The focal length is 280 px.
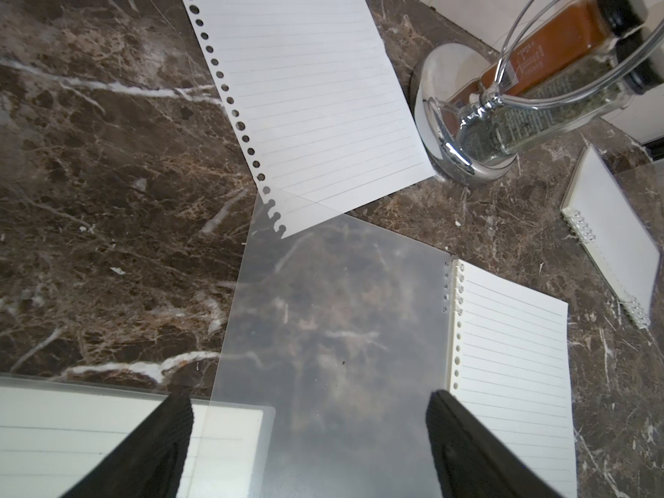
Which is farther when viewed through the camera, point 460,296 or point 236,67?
point 460,296

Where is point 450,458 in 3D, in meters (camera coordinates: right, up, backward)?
(0.034, -0.057, -0.084)

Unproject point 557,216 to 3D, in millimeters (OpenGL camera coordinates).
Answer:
(285, 39, -383)

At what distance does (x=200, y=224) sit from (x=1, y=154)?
0.336ft

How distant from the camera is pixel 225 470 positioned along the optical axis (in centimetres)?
15.3

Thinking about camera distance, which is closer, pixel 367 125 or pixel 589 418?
pixel 367 125

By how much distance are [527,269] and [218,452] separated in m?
0.344

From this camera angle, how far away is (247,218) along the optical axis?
0.188 meters

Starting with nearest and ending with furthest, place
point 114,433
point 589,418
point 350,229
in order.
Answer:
point 114,433 < point 350,229 < point 589,418

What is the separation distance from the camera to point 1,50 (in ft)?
0.450

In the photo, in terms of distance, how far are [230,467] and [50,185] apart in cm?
17.8

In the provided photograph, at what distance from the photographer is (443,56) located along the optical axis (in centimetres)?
29.6

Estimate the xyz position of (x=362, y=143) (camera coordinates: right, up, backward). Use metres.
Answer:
(0.026, 0.087, -0.248)

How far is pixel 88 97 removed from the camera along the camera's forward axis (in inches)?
6.04

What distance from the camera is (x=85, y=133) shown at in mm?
150

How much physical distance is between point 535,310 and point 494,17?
356 millimetres

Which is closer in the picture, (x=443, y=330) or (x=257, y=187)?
(x=257, y=187)

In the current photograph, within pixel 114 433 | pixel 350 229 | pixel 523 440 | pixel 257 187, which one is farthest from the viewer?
pixel 523 440

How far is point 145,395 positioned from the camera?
0.140m

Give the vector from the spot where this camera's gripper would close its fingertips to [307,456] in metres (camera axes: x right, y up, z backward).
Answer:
(-0.008, -0.076, -0.085)

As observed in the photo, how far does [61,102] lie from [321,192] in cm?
16.8

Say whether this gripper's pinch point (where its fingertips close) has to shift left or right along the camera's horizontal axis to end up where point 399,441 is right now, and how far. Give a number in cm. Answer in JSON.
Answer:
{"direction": "right", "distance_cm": 5.8}

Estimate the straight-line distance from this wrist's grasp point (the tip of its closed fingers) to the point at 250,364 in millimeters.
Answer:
91

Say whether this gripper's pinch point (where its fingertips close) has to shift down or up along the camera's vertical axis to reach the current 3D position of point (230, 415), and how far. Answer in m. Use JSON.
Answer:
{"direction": "down", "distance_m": 0.040}

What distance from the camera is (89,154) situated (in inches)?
5.87

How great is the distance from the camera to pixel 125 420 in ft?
0.442
